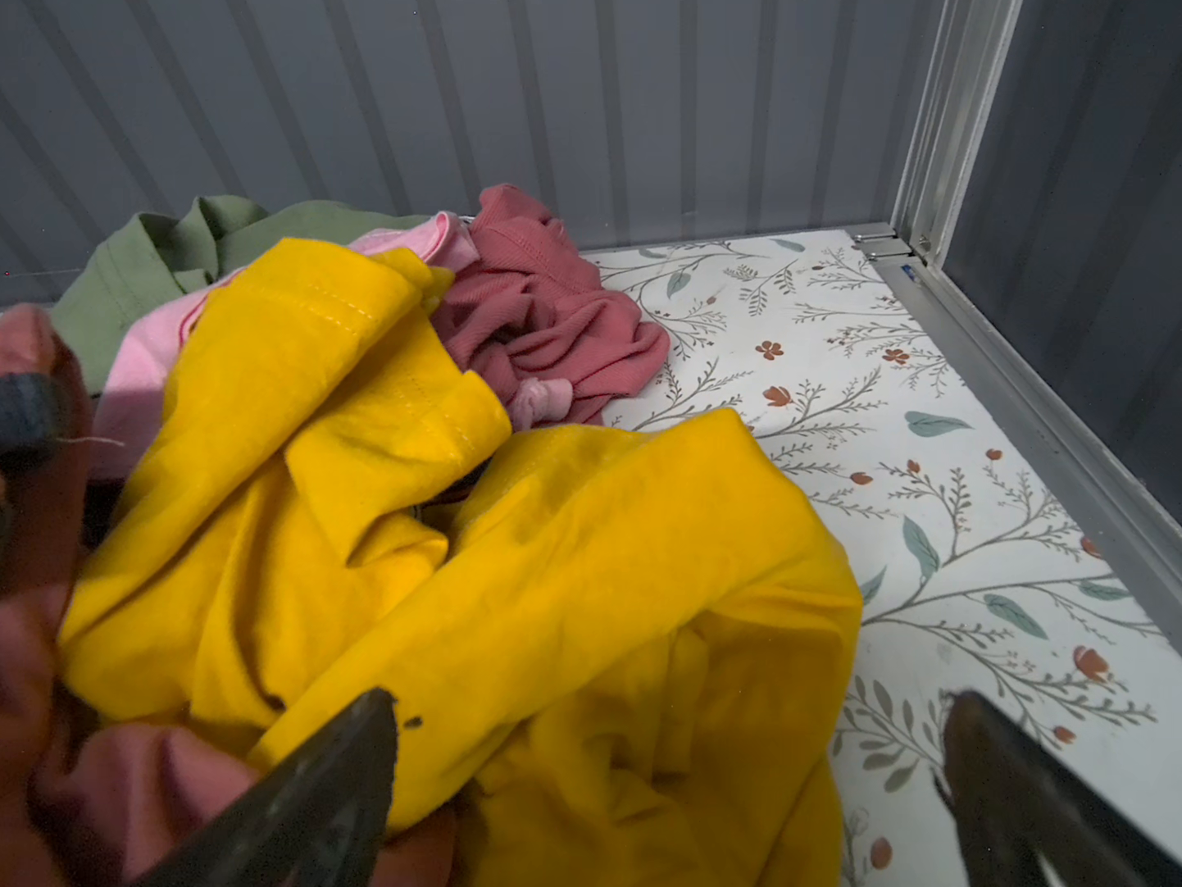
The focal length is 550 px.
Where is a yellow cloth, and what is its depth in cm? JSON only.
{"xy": [610, 637], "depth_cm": 13.5}
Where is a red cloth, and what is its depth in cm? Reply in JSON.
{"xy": [528, 316], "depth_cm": 25.6}
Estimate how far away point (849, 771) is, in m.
0.180
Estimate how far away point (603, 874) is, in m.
0.143
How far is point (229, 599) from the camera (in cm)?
13.6
